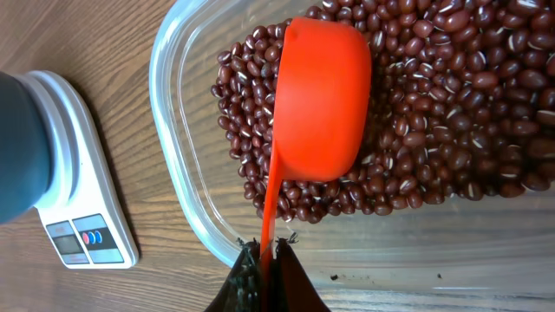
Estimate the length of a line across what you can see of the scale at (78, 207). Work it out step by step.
Physical size ~ 21.5 cm
Edges: (32, 71), (100, 268)
Size in pixels = sqrt((100 - 32)**2 + (268 - 71)**2) = 208 px
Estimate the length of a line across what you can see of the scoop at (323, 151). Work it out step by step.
Physical size ~ 3.0 cm
Edges: (272, 145), (356, 156)
Size in pixels = sqrt((356 - 272)**2 + (156 - 145)**2) = 85 px
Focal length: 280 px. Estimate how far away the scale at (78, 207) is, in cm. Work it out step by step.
Depth = focal length * physical size / size in pixels = 280 * 21.5 / 208 = 28.9 cm
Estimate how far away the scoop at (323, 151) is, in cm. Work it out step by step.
Depth = focal length * physical size / size in pixels = 280 * 3.0 / 85 = 9.9 cm
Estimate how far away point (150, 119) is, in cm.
24.0
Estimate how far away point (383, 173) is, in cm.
11.8
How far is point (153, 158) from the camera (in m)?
0.248
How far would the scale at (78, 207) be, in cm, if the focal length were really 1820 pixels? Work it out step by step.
Depth = focal length * physical size / size in pixels = 1820 * 21.5 / 208 = 188.1 cm
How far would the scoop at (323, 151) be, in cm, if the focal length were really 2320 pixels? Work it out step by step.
Depth = focal length * physical size / size in pixels = 2320 * 3.0 / 85 = 81.9 cm
